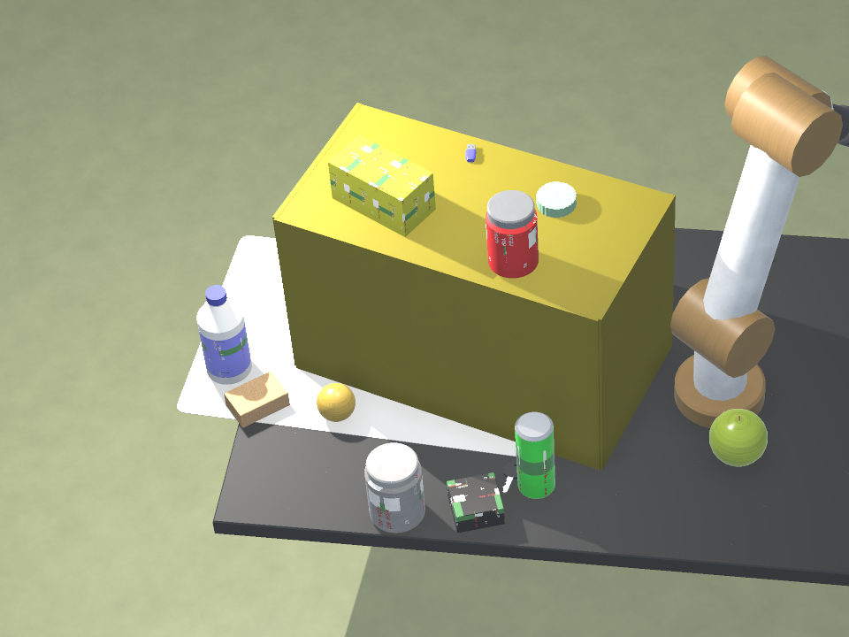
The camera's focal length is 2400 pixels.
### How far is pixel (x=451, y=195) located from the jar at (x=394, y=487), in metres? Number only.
0.42

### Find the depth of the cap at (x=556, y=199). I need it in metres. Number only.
3.31

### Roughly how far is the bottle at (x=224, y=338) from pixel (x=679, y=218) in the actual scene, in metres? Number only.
1.47

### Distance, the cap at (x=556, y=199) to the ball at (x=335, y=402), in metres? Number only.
0.44

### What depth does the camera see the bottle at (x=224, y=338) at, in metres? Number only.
3.48

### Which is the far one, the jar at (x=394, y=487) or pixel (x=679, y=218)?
pixel (x=679, y=218)

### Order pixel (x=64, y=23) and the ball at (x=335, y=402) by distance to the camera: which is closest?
ball at (x=335, y=402)

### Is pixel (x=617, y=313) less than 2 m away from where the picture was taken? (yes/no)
No

